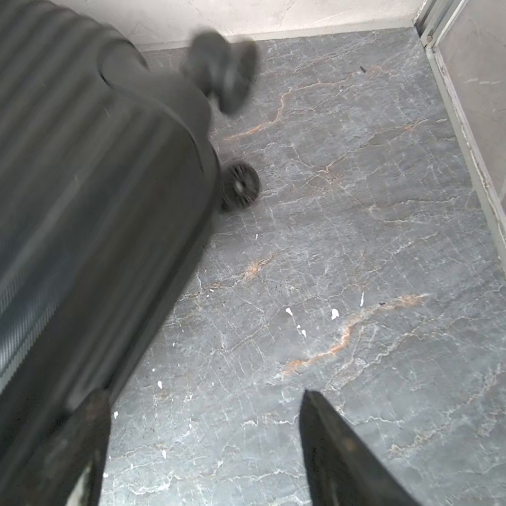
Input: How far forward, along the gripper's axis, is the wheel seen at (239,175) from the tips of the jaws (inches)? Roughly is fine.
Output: 13 inches
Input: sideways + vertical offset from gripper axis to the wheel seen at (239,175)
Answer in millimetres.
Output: right: 32 millimetres, down: 42 millimetres
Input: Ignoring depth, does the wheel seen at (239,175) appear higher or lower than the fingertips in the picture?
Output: higher
